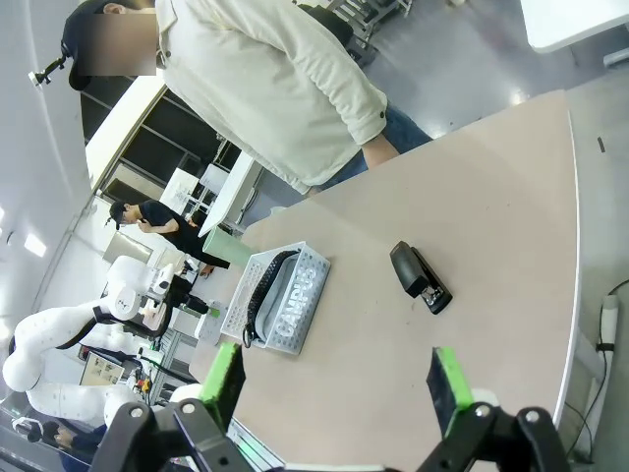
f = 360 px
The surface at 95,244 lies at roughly 5391 mm from the camera.
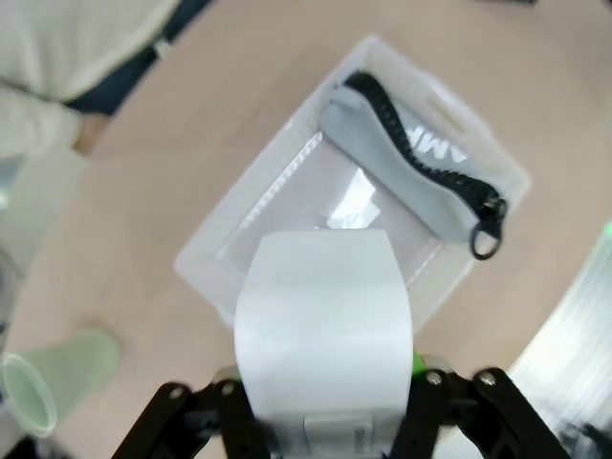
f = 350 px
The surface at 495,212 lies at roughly 275 mm from the camera.
